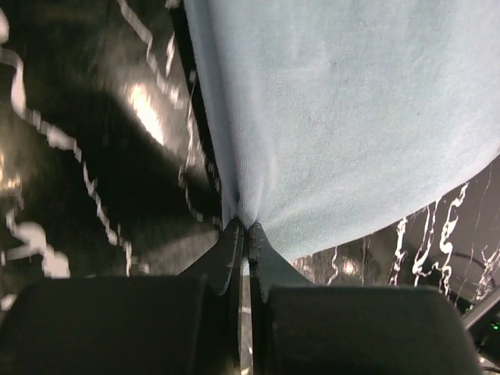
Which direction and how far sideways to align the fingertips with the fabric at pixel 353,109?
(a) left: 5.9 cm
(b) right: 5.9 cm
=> b
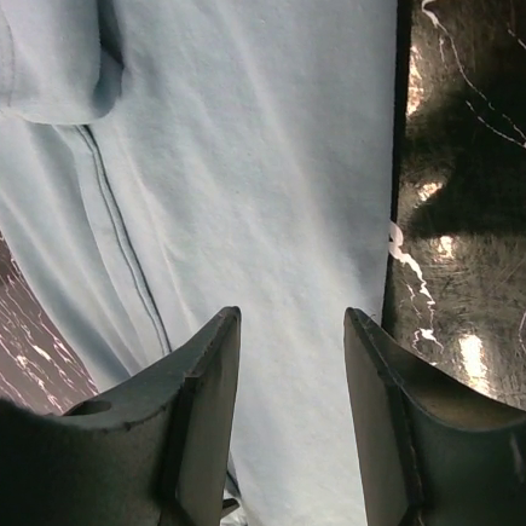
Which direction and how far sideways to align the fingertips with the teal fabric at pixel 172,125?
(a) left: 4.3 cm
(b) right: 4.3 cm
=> a
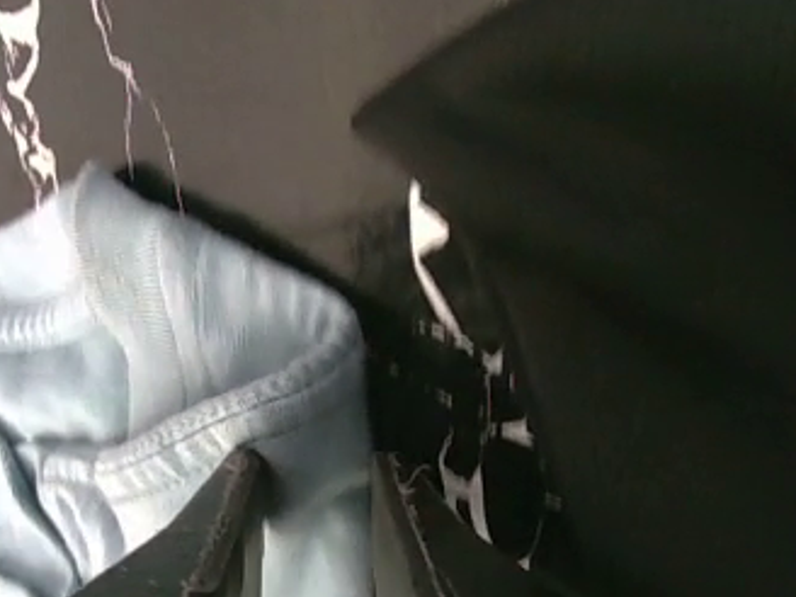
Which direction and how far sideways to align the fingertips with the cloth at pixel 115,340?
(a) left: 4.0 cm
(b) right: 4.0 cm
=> a
